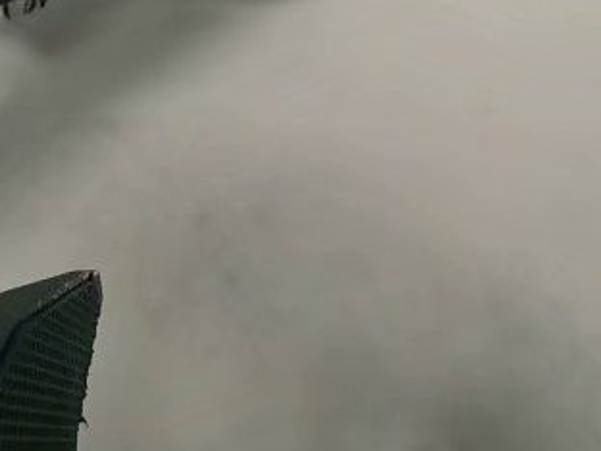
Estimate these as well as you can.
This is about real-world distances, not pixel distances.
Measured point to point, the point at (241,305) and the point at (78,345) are 10.1 cm apart.
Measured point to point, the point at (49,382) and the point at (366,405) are 9.9 cm apart.
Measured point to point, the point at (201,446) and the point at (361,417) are 3.6 cm apart.
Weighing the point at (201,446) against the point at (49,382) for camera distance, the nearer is the point at (49,382).
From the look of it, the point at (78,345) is 9.4 cm from the camera.
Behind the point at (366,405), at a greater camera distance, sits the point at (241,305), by 2.6 cm.
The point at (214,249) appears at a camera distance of 20.9 cm.
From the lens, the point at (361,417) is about 16.7 cm away.
